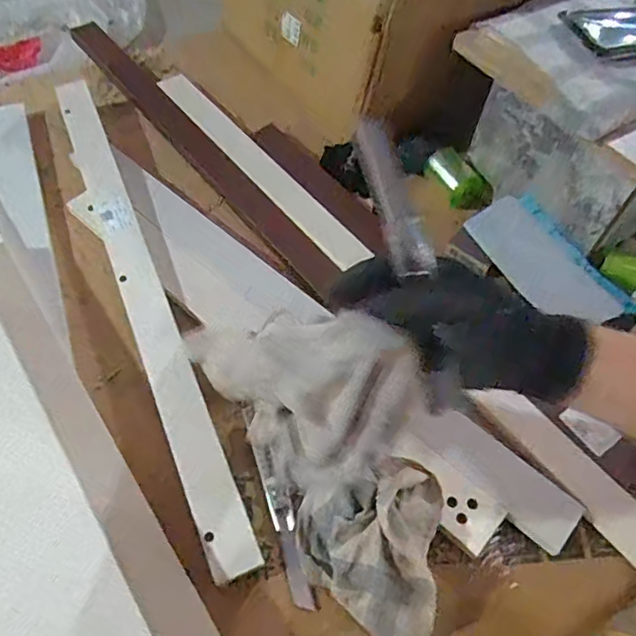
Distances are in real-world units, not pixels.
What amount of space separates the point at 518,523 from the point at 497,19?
596 millimetres

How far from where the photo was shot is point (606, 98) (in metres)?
0.631

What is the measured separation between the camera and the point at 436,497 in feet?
1.905

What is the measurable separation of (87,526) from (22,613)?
0.078 m

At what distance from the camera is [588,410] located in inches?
14.68

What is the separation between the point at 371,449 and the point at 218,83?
84.3 cm

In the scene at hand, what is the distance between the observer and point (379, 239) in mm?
797

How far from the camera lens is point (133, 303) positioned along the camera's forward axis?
67.6cm

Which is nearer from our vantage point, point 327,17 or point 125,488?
point 125,488

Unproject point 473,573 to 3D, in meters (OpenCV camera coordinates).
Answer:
(0.157, 0.258, 0.567)

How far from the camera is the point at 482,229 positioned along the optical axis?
781 mm

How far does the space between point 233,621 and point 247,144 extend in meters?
0.634

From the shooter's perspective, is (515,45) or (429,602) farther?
(515,45)

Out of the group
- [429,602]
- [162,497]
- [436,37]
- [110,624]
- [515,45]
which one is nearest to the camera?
[110,624]

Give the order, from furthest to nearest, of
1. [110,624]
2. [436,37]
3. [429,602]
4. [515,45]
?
1. [436,37]
2. [515,45]
3. [429,602]
4. [110,624]

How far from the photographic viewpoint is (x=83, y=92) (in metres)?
0.862

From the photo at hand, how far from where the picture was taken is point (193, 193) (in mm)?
826

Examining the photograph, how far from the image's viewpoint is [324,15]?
819 millimetres

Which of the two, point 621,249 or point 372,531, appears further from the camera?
point 621,249

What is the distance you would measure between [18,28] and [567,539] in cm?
195.4

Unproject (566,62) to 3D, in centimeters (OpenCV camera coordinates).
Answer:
(28.8, -29.6, 66.0)

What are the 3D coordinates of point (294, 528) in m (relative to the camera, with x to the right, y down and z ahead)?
(-0.024, 0.213, 0.571)

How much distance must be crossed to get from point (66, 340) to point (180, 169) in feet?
1.037
